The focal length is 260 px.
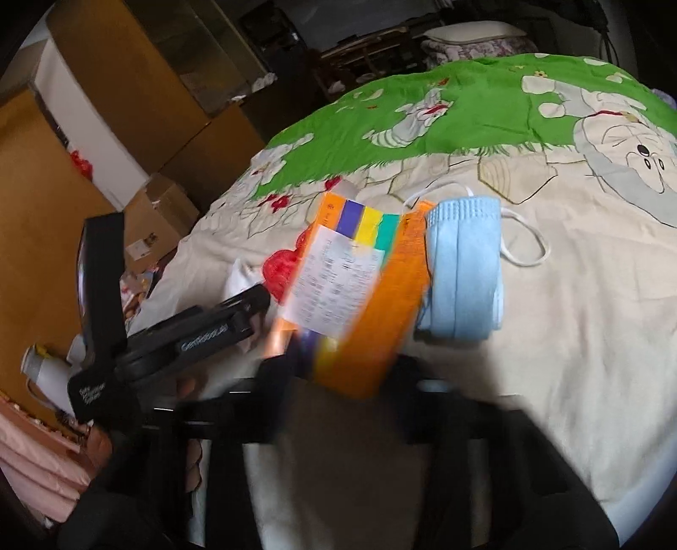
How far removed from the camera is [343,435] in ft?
0.346

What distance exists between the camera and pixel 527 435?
0.150 ft

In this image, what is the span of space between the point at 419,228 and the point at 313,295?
6.2cm

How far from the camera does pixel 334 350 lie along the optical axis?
12.0cm

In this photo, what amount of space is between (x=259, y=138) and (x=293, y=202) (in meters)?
0.703

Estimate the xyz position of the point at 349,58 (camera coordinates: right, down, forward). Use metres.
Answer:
(0.067, -1.426, 1.318)

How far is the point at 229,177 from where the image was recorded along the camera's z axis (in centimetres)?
89.8

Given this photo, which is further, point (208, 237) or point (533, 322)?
point (208, 237)

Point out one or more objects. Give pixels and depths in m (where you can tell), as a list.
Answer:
- orange box (360, 305)
- mask (465, 270): 0.095 m

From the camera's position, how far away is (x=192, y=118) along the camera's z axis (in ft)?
2.335

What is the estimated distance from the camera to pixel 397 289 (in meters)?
0.112

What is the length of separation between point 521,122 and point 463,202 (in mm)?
188

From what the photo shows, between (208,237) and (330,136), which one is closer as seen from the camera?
(208,237)

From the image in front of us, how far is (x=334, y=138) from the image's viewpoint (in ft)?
1.144

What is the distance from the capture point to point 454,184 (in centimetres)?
16.0

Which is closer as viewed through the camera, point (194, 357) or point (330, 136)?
point (194, 357)

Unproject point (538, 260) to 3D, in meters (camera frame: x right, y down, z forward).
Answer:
(0.102, -0.005, 0.105)

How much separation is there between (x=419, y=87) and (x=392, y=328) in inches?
17.00
